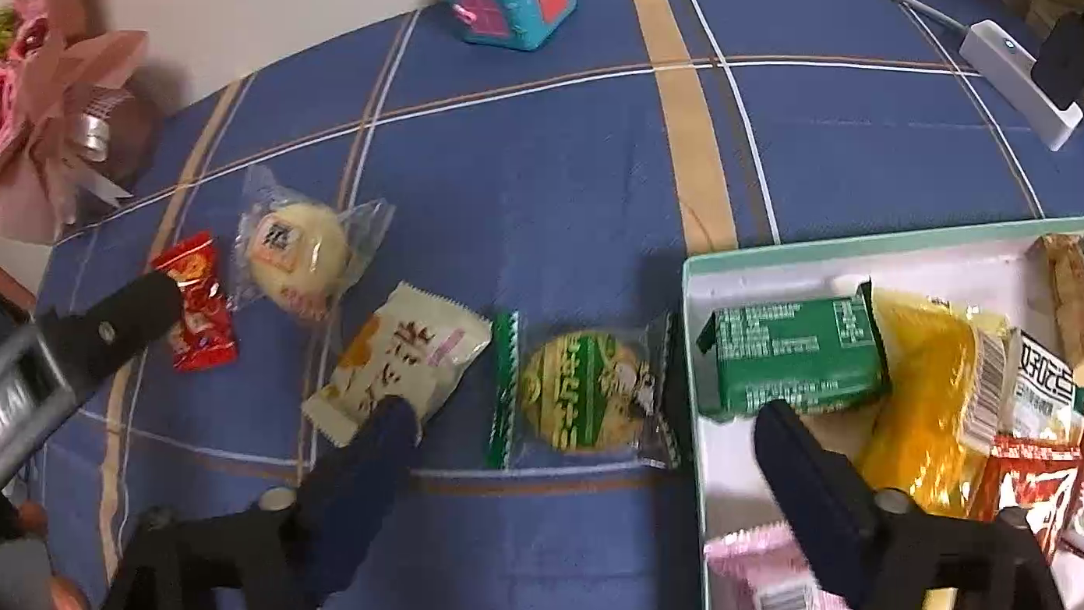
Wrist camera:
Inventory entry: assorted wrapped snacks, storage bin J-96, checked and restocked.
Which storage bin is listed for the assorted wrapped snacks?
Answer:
Bin J-96
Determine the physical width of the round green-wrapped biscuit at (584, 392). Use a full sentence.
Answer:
The round green-wrapped biscuit at (584, 392) has a width of 51 millimeters.
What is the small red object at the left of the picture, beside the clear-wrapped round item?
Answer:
A small red snack packet
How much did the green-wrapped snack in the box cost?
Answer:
The photo doesn't show its price, so I can't tell.
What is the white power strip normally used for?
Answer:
Plugging in electrical devices
